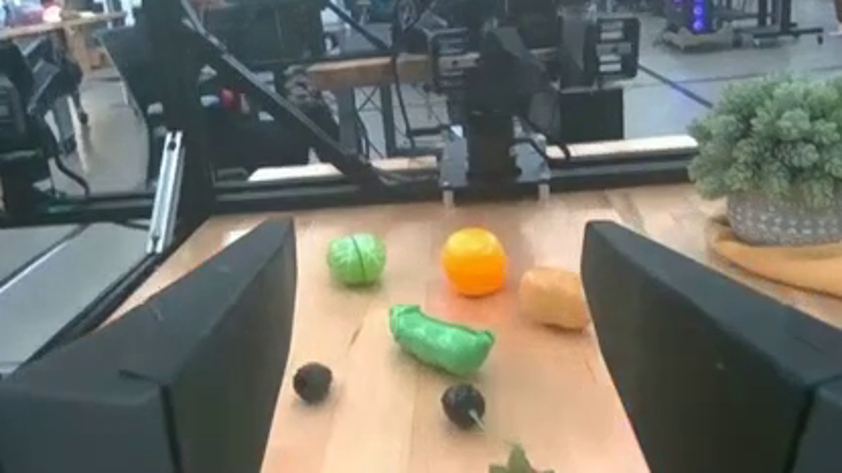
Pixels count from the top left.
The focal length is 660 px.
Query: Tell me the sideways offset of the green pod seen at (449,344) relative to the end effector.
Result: right: 31 millimeters
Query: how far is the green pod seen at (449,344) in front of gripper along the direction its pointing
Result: about 261 millimeters
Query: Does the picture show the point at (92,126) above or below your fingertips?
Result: above
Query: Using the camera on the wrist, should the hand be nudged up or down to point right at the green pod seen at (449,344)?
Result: down
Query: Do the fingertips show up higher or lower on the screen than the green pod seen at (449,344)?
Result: higher
